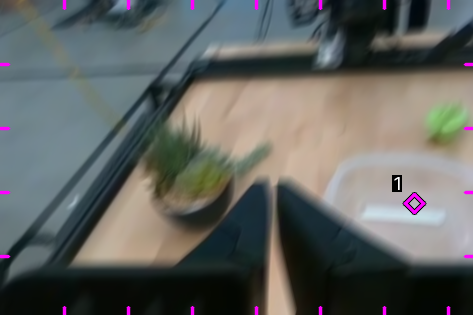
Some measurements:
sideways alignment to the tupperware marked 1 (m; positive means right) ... +0.198
